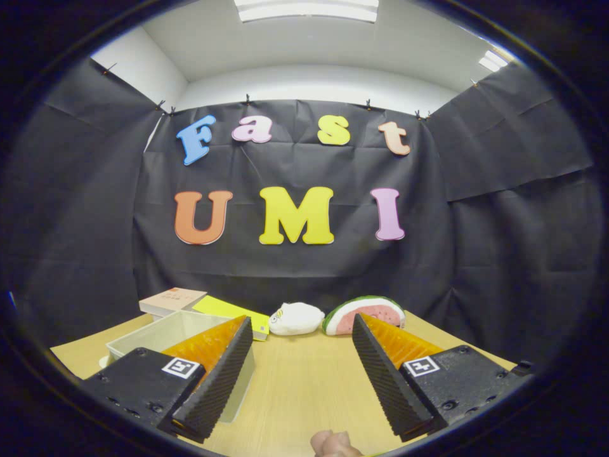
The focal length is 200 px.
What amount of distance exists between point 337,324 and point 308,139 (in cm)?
98.4

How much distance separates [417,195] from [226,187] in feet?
3.330

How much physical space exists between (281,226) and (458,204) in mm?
989

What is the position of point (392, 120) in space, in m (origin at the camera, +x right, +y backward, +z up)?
(0.577, -1.074, 0.817)

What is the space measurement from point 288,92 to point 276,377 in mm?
1631

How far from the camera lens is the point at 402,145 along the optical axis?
104.3 cm

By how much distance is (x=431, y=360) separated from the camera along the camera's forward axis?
6.0cm

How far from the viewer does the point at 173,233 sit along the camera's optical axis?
84.4 centimetres

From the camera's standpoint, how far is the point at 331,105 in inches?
41.51

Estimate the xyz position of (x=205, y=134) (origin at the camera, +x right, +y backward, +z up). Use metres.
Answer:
(-0.559, -0.938, 0.616)

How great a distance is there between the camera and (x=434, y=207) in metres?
0.980

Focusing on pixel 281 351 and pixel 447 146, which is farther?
pixel 447 146

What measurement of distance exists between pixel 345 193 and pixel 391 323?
2.288ft

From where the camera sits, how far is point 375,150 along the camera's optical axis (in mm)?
1014

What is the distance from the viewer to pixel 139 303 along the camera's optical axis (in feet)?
1.431

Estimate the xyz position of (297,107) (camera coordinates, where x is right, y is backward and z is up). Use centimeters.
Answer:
(-3.8, -101.5, 82.9)

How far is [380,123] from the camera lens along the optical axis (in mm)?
1061

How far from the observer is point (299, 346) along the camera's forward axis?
19.37 inches

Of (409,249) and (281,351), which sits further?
(409,249)

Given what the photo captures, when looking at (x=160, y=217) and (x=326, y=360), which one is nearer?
(x=326, y=360)

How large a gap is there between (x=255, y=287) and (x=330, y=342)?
1.483 feet
